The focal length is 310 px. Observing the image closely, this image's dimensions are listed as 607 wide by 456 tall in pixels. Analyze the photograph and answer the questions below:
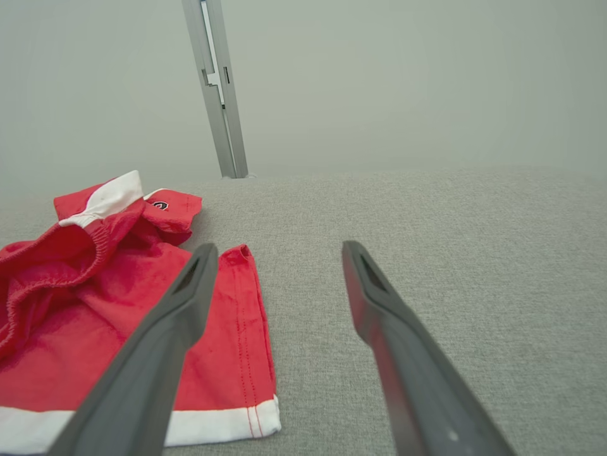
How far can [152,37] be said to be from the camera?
0.647 meters

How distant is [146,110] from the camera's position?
2.393 ft

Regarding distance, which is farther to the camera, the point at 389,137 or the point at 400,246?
the point at 389,137

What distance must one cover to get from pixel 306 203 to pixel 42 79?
30.74 inches

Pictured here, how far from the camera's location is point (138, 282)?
251 millimetres

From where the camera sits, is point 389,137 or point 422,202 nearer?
point 422,202

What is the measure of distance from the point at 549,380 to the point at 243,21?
0.733 m

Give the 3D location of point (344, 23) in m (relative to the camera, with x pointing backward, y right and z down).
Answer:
(-0.639, 0.082, -0.415)

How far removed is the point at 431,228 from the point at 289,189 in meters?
0.184

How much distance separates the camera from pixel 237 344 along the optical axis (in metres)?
0.211

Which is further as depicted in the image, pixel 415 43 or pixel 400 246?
pixel 415 43

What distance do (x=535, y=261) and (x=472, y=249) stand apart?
47 mm

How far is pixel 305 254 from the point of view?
294 mm

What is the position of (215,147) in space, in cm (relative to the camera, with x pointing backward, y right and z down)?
(-78.2, -22.5, -20.7)

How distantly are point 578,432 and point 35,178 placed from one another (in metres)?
1.156

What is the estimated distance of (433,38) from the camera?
0.655 metres

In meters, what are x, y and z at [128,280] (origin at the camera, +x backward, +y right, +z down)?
(-0.253, -0.149, 0.046)

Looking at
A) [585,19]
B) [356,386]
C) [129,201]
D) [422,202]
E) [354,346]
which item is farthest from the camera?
[585,19]

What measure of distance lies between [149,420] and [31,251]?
246 mm

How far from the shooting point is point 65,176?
2.679ft

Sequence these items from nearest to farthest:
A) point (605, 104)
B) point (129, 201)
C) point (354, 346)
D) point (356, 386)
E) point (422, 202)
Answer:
point (356, 386), point (354, 346), point (129, 201), point (422, 202), point (605, 104)

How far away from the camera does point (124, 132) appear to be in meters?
0.756

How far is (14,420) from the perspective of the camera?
0.176 metres
